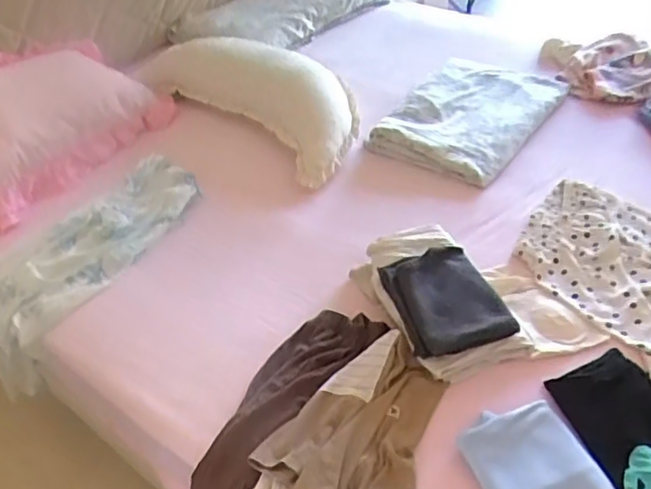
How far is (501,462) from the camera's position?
2.843 ft

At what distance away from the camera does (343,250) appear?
1259 mm

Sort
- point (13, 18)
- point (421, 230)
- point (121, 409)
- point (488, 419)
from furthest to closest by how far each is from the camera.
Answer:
point (13, 18) > point (421, 230) > point (121, 409) > point (488, 419)

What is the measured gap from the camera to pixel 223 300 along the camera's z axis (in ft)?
3.671

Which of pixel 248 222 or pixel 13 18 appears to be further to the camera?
pixel 13 18

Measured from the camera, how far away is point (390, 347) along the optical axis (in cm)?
100.0

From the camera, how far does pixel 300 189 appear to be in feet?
4.691

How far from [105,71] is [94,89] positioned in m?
0.064

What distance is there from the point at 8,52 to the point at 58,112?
35.8 cm

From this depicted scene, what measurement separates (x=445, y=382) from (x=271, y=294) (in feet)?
1.263

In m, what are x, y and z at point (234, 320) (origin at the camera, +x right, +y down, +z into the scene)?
(-0.174, 0.145, 1.111)

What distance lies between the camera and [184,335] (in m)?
1.069

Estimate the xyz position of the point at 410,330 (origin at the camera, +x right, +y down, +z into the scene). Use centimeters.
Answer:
(14.7, 14.9, 100.9)

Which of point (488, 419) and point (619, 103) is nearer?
point (488, 419)

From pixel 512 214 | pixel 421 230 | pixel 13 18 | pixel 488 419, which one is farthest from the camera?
pixel 13 18

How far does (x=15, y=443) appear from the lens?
156.1cm

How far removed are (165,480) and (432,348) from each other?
535 millimetres

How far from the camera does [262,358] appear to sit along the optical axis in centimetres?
109.9

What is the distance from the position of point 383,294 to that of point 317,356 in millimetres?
166

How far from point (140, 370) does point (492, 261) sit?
0.749 m

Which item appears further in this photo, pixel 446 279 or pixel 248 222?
pixel 248 222

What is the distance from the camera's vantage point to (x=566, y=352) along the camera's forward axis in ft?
3.302

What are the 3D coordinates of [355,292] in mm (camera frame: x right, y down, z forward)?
(60, 97, 1167)
